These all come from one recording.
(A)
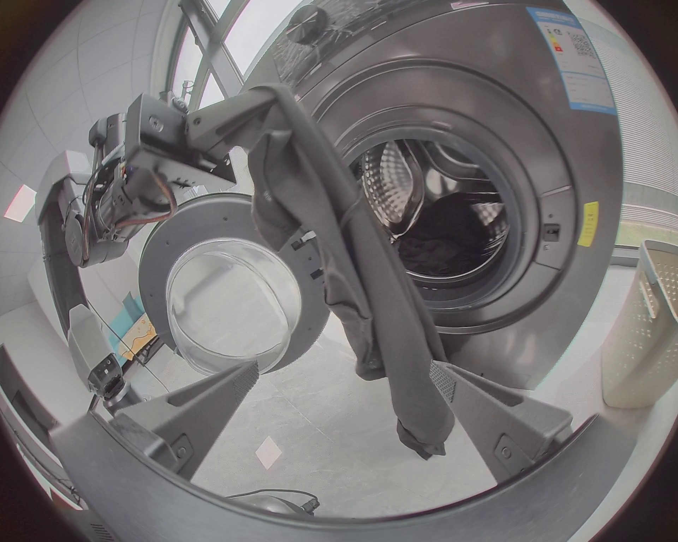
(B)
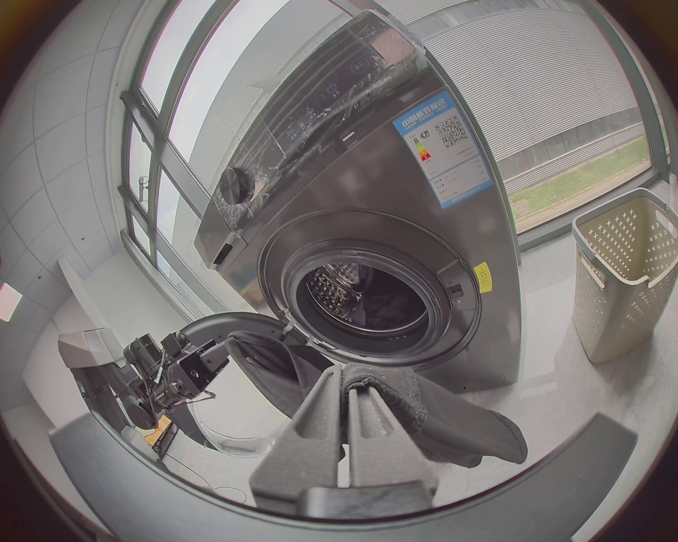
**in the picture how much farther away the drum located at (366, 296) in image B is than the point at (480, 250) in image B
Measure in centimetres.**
Close to 44.8 centimetres.

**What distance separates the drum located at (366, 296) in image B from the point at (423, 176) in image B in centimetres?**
Just about 51.1 centimetres.

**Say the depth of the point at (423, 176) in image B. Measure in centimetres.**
It's about 17.3 centimetres away.

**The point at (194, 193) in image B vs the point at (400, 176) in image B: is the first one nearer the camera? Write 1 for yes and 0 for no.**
0

